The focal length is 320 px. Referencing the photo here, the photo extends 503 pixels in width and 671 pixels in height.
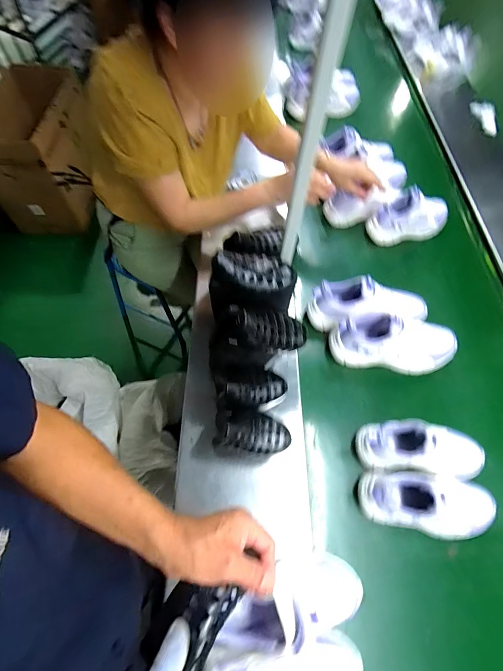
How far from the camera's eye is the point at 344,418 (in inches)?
28.29

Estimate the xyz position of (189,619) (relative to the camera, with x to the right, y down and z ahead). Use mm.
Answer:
(-61, 281, 319)

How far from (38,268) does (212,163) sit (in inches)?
58.11

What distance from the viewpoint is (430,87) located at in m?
1.315

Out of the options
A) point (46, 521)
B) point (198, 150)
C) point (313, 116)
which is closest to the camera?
point (46, 521)

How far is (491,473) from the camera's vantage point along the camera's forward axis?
2.068 ft

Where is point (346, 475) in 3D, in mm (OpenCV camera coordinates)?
(196, 289, 667)

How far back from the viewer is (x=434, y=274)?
2.802 feet

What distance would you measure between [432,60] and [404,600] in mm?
1744

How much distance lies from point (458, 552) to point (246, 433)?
43.8cm

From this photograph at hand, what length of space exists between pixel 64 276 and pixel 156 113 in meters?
1.399

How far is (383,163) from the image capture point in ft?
3.235

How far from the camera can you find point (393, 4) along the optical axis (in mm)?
1407

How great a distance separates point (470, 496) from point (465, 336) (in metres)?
0.386

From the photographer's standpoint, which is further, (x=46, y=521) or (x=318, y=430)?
(x=318, y=430)

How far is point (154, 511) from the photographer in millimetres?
335

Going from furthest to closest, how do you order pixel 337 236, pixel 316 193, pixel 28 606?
pixel 337 236, pixel 316 193, pixel 28 606

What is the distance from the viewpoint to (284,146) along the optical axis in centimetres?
89.8

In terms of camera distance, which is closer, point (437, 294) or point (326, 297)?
point (326, 297)

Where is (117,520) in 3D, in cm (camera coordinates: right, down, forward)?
(-13.6, 18.8, 32.7)

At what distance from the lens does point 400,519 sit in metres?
0.555

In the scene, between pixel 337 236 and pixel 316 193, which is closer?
pixel 316 193

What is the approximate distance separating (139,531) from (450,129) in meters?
2.001
